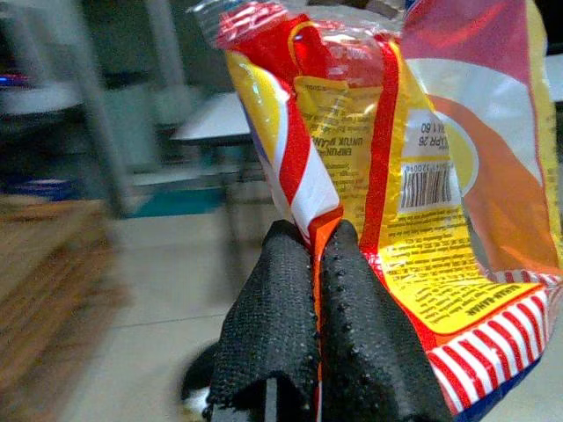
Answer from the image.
From where the camera stands, is the point at (367,45) or the point at (460,104) closer? -> Of the point at (367,45) and the point at (460,104), the one in front from the camera's view is the point at (367,45).
Estimate how far from the lens the point at (363,135) is. -> Along the camera's viewing axis, the point at (363,135) is 12.0 cm out.
How far back from the lens is the point at (500,236)? -> The depth at the point at (500,236) is 14.0 cm.
Estimate how far from the lens the barcode at (426,188) is. -> Relative to the camera, the barcode at (426,188) sits at a depth of 13.3 cm.
For this image, determine the depth of the point at (425,33). -> The z-distance from the camera to the point at (425,33) is 12.2 cm.
Need depth of the point at (453,106) from the camera. -> Relative to the camera, the point at (453,106) sits at a depth of 13.2 cm.
Has the point at (452,148) got more than 31 cm of space between it and the camera? Yes or no? -> No.
